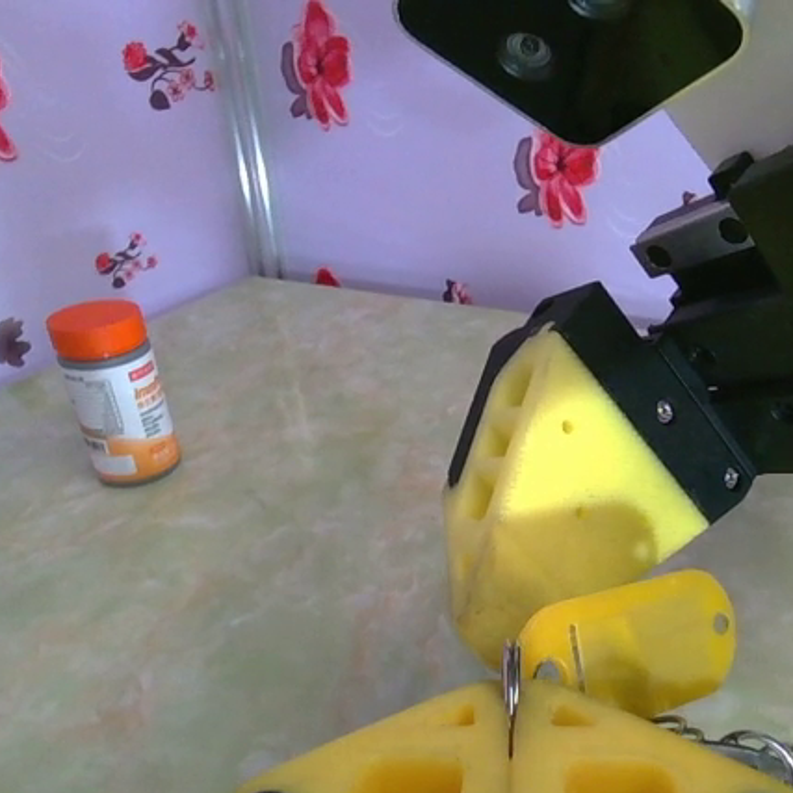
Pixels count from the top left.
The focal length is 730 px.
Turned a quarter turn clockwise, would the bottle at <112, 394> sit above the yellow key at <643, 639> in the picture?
yes
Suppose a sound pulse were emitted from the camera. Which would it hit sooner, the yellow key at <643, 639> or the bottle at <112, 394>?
the yellow key
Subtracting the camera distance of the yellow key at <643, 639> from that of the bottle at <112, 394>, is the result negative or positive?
positive
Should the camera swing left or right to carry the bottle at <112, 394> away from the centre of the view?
right
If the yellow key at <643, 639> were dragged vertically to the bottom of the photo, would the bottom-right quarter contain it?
yes
